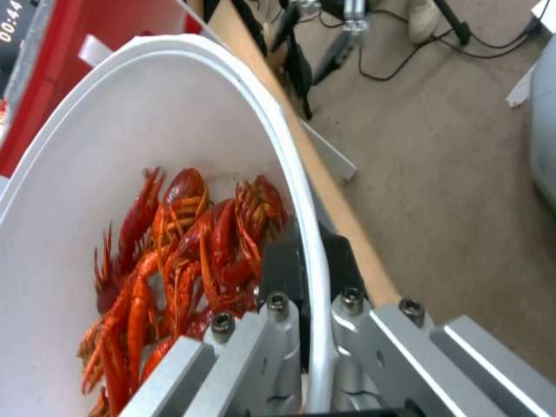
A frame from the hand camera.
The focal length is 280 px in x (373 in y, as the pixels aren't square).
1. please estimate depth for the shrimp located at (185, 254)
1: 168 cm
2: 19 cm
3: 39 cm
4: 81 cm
2: 19 cm
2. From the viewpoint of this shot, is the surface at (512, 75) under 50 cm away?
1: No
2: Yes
1: No
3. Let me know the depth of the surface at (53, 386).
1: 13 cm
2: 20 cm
2: 20 cm
